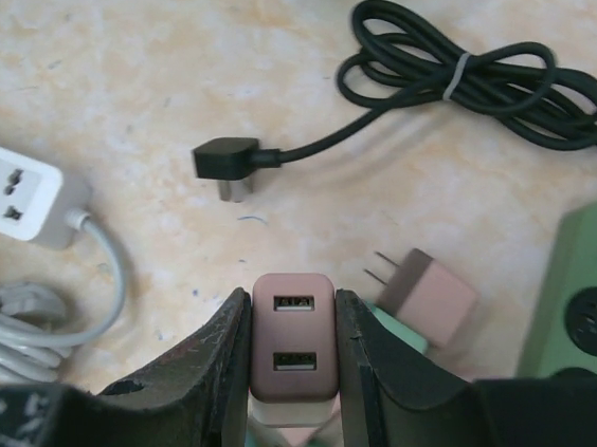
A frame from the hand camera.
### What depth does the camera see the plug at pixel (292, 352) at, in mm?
Around 124 millimeters

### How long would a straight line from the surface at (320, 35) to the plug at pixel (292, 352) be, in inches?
Around 10.1 inches

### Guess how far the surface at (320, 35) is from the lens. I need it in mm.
Around 319 millimeters

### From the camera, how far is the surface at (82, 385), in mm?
Around 284 millimeters

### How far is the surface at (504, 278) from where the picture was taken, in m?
Around 0.273 meters

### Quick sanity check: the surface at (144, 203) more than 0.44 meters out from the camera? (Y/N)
N

